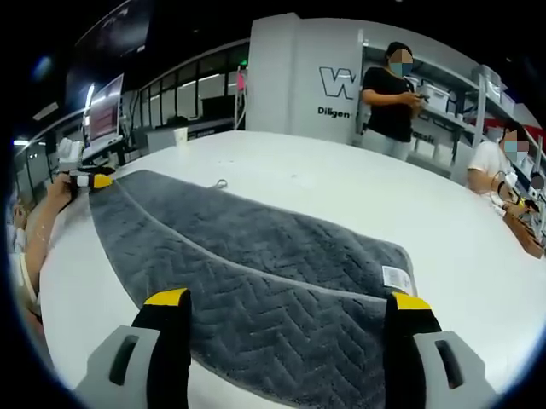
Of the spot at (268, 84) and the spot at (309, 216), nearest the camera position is the spot at (309, 216).
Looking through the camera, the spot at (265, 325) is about 129 millimeters away.
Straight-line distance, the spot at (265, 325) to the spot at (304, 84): 2803 millimeters.
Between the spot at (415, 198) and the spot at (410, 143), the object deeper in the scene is the spot at (410, 143).
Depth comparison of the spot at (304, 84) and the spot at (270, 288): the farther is the spot at (304, 84).
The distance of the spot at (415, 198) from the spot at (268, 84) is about 2608 millimeters.
